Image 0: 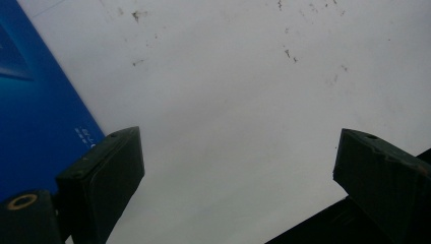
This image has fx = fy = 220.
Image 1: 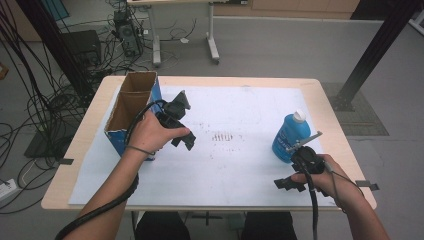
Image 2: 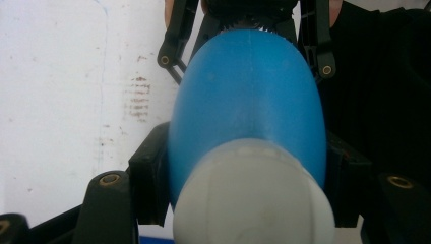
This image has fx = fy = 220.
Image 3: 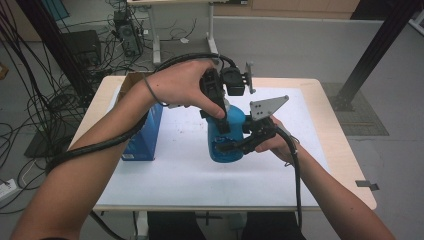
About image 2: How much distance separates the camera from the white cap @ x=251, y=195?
The camera depth at the white cap @ x=251, y=195 is 5.6 cm.

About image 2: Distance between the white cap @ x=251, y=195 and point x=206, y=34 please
The distance of the white cap @ x=251, y=195 from point x=206, y=34 is about 15.2 cm.

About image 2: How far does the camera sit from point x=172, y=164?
The distance between the lens and point x=172, y=164 is 8.2 cm.

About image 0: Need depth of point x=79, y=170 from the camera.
The z-distance from the camera to point x=79, y=170 is 6.4 cm.

